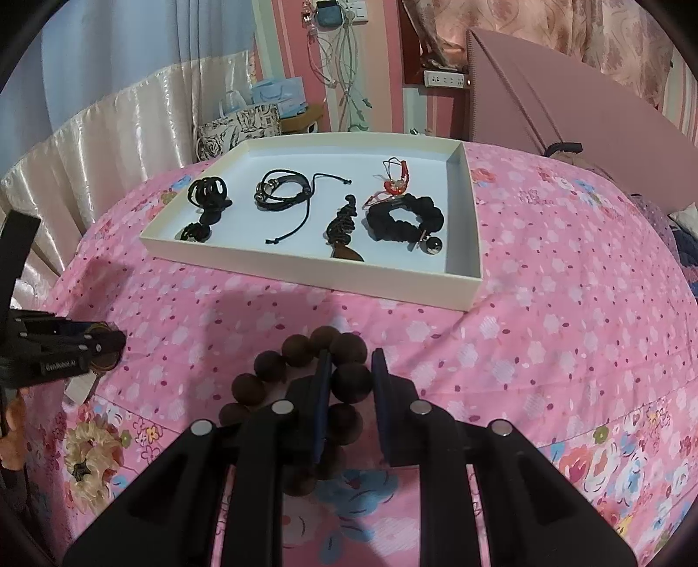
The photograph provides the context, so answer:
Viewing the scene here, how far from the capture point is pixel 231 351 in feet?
0.553

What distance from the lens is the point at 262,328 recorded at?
0.179 meters

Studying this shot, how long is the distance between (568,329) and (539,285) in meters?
0.044

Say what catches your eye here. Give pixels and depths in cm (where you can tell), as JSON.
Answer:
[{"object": "pink headboard", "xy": [567, 100]}, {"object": "red charm", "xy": [394, 183], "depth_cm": 25.3}, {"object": "white tray", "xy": [305, 271], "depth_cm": 18.6}, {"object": "black scrunchie", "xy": [405, 218]}, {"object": "dark brown wooden bead bracelet", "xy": [271, 364]}, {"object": "cream scrunchie", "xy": [87, 453]}]

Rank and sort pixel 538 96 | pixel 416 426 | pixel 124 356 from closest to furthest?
pixel 416 426
pixel 124 356
pixel 538 96

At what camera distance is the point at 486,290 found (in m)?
0.179

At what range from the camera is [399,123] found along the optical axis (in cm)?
88.9

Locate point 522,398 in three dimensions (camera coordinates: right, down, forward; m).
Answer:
(0.102, 0.067, 0.125)

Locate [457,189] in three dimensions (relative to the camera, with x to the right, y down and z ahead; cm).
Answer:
(11.5, -10.3, 25.7)

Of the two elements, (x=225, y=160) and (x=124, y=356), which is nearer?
(x=124, y=356)

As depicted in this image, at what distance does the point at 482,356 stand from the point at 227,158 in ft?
1.310

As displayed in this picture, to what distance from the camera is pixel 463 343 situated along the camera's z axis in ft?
0.513

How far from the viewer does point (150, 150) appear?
43.9cm

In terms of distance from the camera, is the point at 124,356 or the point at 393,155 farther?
the point at 393,155

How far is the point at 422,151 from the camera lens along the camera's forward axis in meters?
0.311

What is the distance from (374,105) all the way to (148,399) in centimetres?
106.5

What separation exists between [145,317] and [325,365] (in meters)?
0.201

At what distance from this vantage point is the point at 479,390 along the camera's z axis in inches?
5.30
